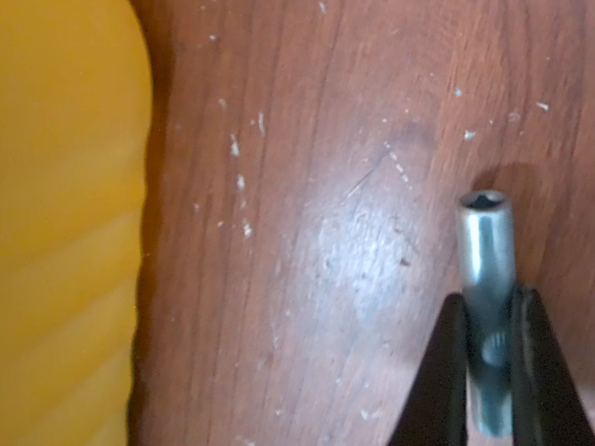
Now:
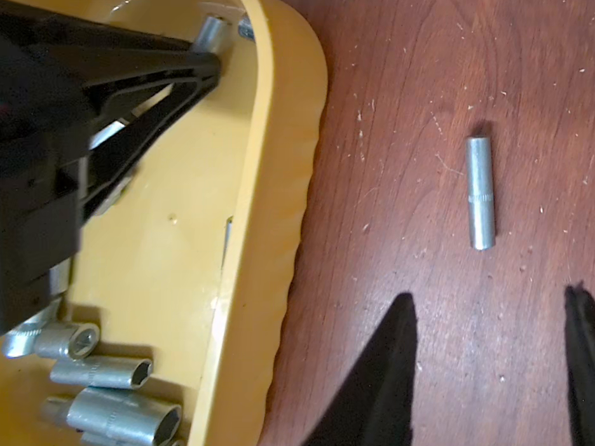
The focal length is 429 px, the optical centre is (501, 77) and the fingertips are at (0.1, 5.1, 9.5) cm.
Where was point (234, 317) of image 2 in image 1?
out of view
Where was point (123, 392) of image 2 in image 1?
out of view
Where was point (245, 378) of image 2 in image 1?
out of view
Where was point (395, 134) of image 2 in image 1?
[311, 185]
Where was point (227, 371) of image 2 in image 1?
out of view
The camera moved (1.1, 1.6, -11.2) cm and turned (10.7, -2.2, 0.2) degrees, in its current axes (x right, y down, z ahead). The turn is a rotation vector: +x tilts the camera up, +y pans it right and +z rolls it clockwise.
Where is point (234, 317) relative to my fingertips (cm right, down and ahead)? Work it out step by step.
Same point in image 1: out of view, so can't triangulate
Depth ~ 15.0 cm
Right of the camera ~ -9.3 cm
Down from the camera ~ 7.9 cm
From the fingertips = (right, down, depth) - fingertips = (-9.3, 7.9, 15.0) - (0.1, 5.1, 9.5) = (-9.4, 2.8, 5.5) cm
Between the fingers? no
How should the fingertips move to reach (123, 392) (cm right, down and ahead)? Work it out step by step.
Same point in image 1: out of view, so can't triangulate
Depth ~ 20.5 cm
Right of the camera ~ -18.1 cm
Down from the camera ~ 14.1 cm
From the fingertips = (right, down, depth) - fingertips = (-18.1, 14.1, 20.5) - (0.1, 5.1, 9.5) = (-18.2, 9.0, 11.0) cm
Between the fingers? no
